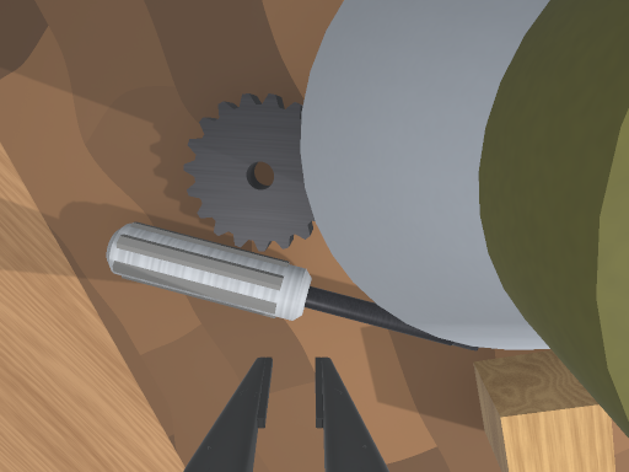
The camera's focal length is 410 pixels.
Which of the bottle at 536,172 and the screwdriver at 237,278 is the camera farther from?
screwdriver
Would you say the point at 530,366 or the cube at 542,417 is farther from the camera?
point at 530,366
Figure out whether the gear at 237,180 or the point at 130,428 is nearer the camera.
gear at 237,180
